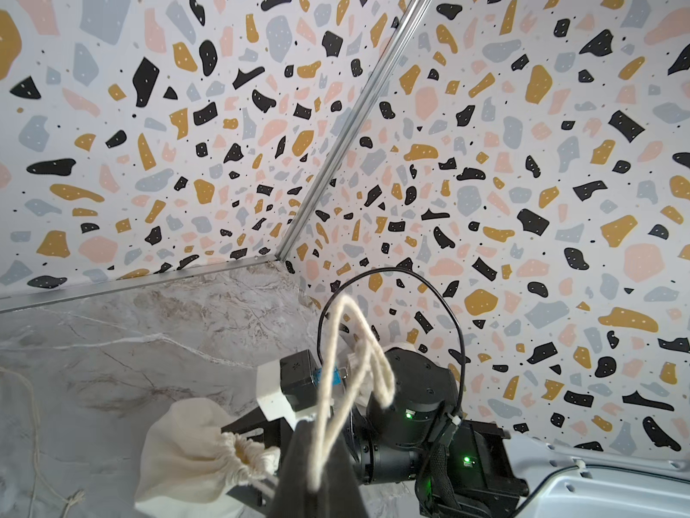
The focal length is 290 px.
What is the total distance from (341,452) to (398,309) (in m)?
0.71

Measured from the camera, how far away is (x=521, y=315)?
2.120 ft

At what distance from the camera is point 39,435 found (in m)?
0.31

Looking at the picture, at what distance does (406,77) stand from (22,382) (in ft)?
2.80

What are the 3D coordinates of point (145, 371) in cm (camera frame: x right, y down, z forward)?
(-32.3, 16.9, 43.3)

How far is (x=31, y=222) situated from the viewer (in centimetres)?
36.3

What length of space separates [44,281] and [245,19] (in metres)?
0.49

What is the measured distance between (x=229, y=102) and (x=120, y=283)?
1.221ft

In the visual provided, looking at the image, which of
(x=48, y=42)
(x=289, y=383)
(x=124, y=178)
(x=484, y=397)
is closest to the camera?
(x=289, y=383)

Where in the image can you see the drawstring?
(334, 359)

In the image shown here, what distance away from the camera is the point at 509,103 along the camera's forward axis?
61.3cm

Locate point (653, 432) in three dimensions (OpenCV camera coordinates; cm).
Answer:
(55.7, 29.4, 57.0)

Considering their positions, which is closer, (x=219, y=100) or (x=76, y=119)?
(x=76, y=119)

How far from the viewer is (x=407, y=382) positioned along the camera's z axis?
9.54 inches

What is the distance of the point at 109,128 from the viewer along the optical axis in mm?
370

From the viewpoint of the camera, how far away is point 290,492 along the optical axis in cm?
6.1

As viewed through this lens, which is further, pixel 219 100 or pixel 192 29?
pixel 219 100

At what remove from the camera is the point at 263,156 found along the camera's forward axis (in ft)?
2.00
